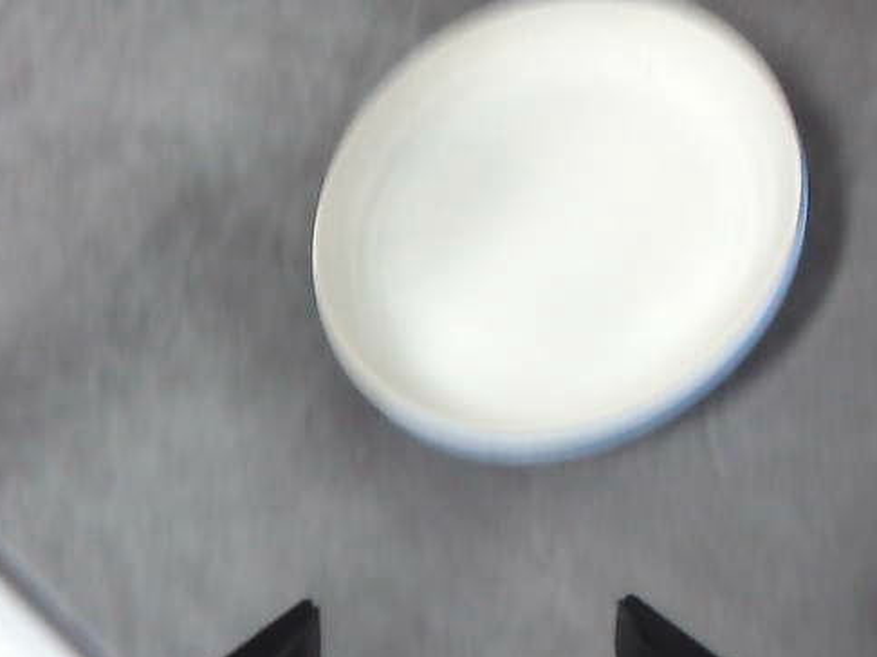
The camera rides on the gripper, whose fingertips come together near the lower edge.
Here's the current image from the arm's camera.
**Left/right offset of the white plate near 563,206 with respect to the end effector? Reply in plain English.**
44 mm to the right to line up with the white plate near 563,206.

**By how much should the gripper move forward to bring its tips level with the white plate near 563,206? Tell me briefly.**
Looks like 265 mm.

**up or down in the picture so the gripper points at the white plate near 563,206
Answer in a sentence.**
Shift up, then it points at the white plate near 563,206.

